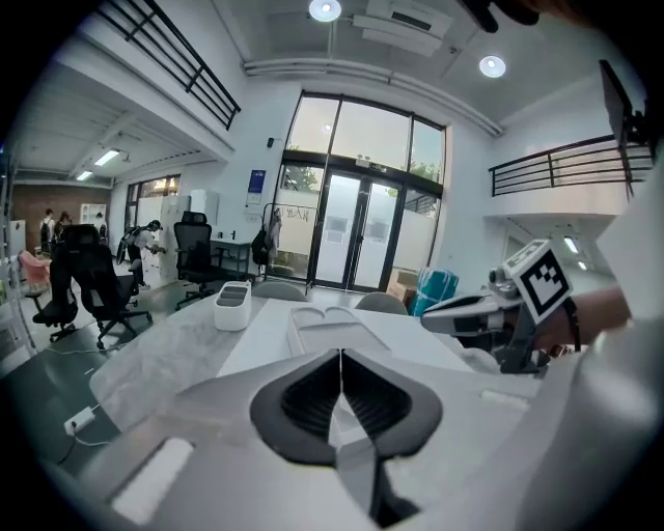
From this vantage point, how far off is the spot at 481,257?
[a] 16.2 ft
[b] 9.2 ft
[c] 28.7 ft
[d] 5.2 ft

b

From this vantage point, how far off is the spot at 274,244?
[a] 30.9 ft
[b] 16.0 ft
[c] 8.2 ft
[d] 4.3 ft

c

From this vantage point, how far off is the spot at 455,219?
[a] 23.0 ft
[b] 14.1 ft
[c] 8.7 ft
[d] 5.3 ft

c

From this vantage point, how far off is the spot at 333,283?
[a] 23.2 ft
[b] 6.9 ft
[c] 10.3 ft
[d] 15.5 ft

c

